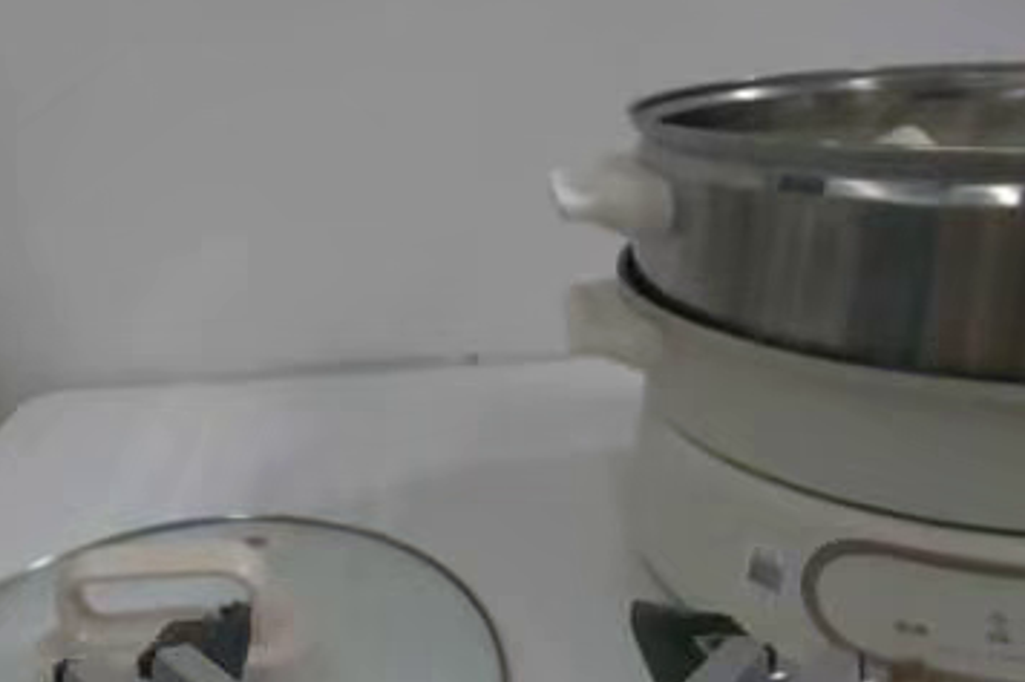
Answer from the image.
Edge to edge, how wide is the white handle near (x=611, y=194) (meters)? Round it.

Approx. 0.05 m

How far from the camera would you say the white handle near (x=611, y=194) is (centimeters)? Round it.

Approx. 39 cm

